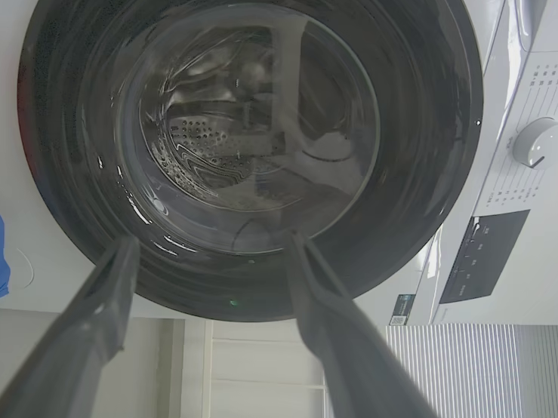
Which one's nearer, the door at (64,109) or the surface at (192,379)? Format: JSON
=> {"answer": "door at (64,109)"}
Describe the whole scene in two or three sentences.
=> A white front-loading laundry machine fills most of the view, with its dark-rimmed round glass door in the middle and a control panel along the right side. Two blurry gripper fingers reach in from the bottom. Pale panels and a ribbed, light-coloured surface show along the lower edge, and a bit of something blue is at the left edge.
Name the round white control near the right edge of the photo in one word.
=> Knob
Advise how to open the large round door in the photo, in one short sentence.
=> Make sure the machine has stopped, then grip the door's rim or handle and swing it open gently on its hinge.
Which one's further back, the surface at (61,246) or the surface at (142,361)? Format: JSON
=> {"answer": "surface at (142,361)"}
